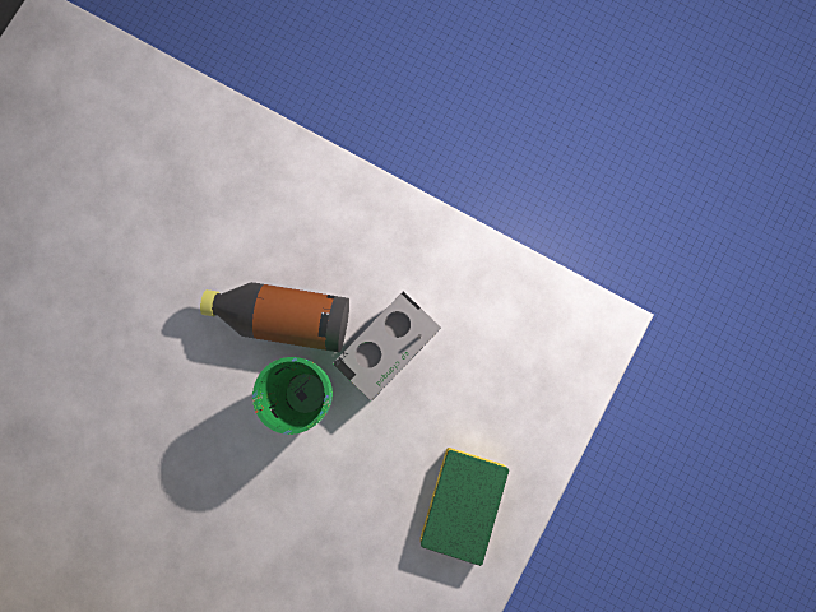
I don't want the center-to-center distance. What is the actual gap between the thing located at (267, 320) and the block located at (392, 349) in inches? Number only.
0.2
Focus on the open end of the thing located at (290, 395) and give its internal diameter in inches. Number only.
2.8
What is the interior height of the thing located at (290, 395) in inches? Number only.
3.7
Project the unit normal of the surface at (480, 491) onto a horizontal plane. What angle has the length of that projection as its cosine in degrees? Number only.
90
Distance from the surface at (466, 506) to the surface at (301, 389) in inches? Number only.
9.2
